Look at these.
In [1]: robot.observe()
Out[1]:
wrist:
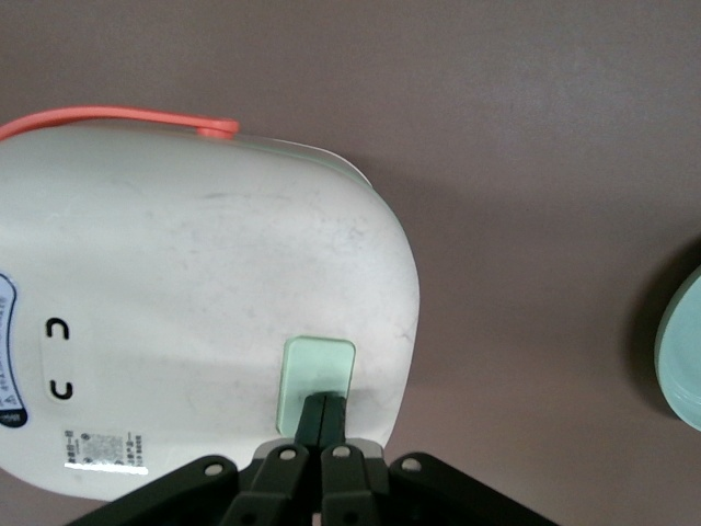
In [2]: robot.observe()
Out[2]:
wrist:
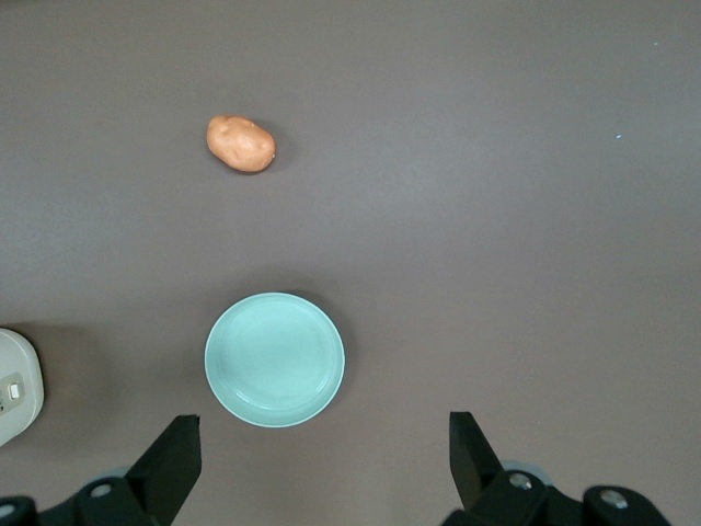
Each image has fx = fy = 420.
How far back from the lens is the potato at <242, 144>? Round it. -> 54 cm.
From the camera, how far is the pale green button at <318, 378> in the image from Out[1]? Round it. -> 15 cm.
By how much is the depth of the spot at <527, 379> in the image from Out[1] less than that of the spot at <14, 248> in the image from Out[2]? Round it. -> 22 cm.
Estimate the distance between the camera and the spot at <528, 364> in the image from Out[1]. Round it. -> 37 cm.
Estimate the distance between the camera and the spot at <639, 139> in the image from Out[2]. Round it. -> 62 cm.
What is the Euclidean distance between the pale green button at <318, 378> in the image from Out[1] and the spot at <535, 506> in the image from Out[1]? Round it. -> 39 cm.
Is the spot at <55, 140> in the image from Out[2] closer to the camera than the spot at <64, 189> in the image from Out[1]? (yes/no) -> No.
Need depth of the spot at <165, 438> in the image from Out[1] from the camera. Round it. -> 16 cm.
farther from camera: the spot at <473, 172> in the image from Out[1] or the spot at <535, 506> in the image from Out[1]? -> The spot at <535, 506> in the image from Out[1].
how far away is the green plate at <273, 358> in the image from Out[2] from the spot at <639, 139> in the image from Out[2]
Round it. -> 63 cm.
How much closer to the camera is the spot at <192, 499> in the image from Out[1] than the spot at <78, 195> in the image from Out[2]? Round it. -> 50 cm.
